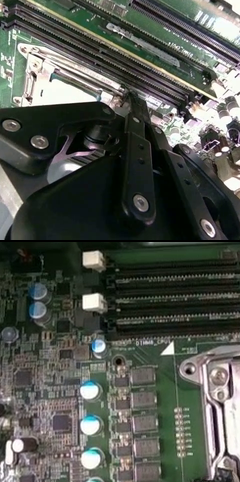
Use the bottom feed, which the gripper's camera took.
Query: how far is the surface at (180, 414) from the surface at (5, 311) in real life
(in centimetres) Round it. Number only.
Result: 10
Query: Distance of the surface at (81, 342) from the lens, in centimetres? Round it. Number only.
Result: 19
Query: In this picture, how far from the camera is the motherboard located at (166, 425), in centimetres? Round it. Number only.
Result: 18
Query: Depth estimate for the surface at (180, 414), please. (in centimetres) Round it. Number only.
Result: 18
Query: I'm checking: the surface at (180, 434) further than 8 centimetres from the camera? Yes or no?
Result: yes
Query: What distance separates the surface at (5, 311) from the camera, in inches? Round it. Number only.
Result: 8
